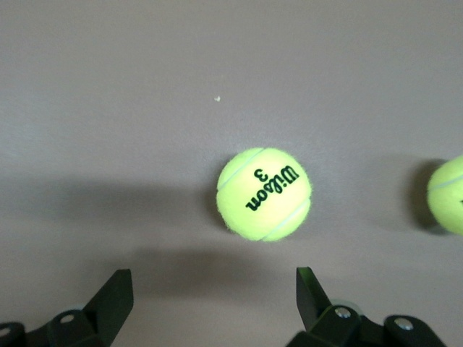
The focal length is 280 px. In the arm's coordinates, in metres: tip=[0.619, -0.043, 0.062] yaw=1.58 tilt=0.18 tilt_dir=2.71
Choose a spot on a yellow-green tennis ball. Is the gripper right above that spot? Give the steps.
Yellow-green tennis ball: at (445, 182)
Spot straight below the gripper: (213, 251)
Offset right in the image ≈ 0.180 m
Offset up in the image ≈ 0.053 m
Image right, in the arm's axes = (cos(yaw), sin(yaw)) = (cos(1.58), sin(1.58)) = (-0.009, 1.000)
Image up, in the arm's axes = (-sin(yaw), cos(yaw)) = (-1.000, -0.009)
Move = offset right × image right + offset up × image up = 0.180 × (-0.009, 1.000) + 0.053 × (-1.000, -0.009) = (-0.055, 0.180) m
New position = tip + move = (0.619, -0.043) + (-0.055, 0.180) = (0.564, 0.137) m
Length of the move = √((-0.055)² + 0.180²) = 0.188 m
Lined up (within 0.02 m)? 0.188 ≥ 0.02, so no
